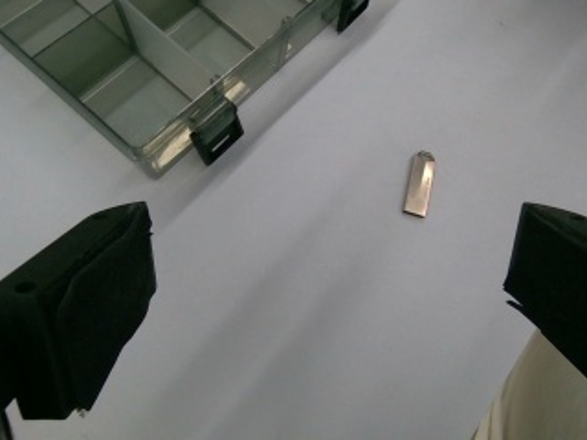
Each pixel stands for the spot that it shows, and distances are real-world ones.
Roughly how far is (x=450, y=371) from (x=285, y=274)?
9.6 centimetres

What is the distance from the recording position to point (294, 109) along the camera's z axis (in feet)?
0.743

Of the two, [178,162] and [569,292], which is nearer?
[569,292]

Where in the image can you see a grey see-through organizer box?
[132, 63]

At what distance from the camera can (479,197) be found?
225 mm

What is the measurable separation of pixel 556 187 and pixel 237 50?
0.207 m

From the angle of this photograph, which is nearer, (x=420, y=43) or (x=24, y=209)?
(x=24, y=209)

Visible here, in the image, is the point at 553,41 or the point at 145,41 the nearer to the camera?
the point at 145,41

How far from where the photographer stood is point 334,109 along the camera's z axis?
0.230 meters

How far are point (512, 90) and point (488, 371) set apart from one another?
0.568 feet

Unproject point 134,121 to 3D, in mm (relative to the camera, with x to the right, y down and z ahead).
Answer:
(-85, -52, 214)

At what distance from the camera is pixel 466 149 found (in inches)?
9.17

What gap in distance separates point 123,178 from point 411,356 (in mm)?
170

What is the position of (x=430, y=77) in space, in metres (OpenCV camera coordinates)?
(0.085, -0.089, 0.244)

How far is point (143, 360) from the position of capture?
0.181 meters

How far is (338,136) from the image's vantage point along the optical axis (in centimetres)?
22.5

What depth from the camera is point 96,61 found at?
0.204 m

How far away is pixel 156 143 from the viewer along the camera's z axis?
0.172 m
